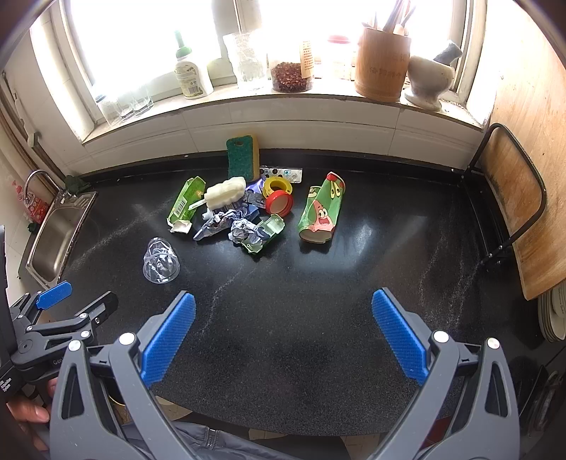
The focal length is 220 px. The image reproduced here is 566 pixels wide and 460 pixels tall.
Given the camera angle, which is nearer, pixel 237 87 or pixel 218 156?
pixel 237 87

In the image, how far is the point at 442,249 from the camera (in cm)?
34.4

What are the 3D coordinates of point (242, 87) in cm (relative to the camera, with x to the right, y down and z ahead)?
(-8.6, -29.1, 36.2)

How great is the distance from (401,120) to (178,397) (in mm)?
643

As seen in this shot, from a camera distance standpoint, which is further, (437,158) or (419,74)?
(437,158)

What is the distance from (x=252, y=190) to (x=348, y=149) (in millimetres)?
222

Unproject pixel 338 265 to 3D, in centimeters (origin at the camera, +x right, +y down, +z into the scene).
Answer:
(9.0, 5.5, 35.2)

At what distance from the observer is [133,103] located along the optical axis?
15.52 inches

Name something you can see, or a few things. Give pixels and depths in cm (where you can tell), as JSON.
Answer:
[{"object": "stone mortar", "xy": [428, 83], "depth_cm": 25.6}, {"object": "green cartoon carton", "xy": [322, 214], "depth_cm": 36.3}, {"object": "yellow tape roll", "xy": [278, 186]}, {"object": "wooden utensil holder", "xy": [384, 65], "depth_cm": 24.9}, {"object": "white bottle", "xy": [191, 76], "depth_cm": 32.8}, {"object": "bright window sill", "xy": [283, 96]}]

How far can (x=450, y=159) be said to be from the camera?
380mm

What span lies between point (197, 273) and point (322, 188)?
269 millimetres

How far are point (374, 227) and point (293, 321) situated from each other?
0.222 metres

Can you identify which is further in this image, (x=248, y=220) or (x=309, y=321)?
(x=248, y=220)

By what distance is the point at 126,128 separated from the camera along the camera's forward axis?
0.402m

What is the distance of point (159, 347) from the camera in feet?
0.234

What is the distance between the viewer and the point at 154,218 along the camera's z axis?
0.441 m

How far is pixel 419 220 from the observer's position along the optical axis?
382 mm

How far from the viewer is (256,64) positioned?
323 millimetres
